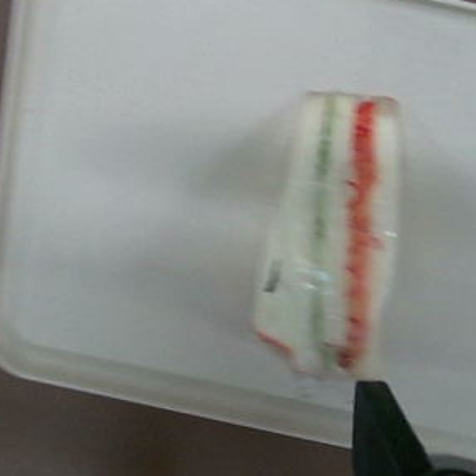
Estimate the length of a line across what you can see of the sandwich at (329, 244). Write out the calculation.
Physical size ~ 13.7 cm
Opposite edges: (311, 373), (352, 95)
Size in pixels = sqrt((352 - 311)**2 + (373 - 95)**2) = 281 px
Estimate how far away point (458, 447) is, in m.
0.393
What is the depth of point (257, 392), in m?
0.393
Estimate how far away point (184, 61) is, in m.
0.343
